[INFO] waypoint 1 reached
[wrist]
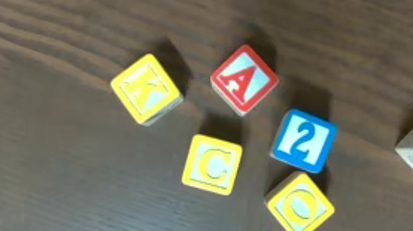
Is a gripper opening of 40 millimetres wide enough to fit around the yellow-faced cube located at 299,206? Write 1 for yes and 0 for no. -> 1
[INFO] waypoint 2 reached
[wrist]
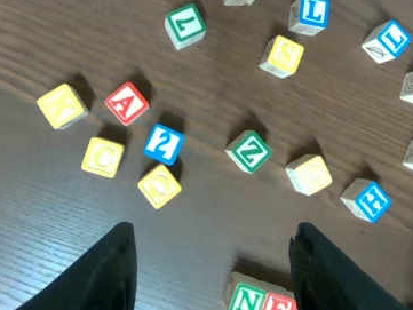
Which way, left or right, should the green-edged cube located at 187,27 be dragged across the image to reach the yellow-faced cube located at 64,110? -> Left.
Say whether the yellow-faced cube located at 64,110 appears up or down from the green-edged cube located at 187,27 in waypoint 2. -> Down.
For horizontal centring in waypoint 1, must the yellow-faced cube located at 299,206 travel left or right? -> Left.
